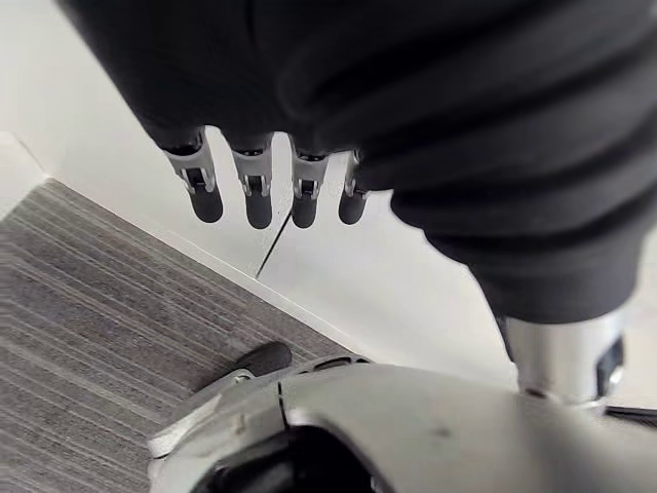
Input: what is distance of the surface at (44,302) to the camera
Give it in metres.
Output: 0.500
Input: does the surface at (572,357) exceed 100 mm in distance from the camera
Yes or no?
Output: no
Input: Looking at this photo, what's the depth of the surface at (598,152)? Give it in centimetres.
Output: 5.5
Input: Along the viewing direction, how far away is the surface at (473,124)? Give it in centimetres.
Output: 5.4
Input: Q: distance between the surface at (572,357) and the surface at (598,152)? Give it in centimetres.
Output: 5.0
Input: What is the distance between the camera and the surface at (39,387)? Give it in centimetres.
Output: 46.5
